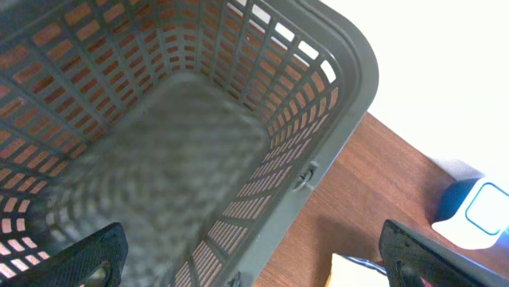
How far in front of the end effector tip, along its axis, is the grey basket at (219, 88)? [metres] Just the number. 0.419
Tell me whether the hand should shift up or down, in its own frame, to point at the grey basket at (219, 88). down
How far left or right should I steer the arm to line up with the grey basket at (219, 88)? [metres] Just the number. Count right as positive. -0.068
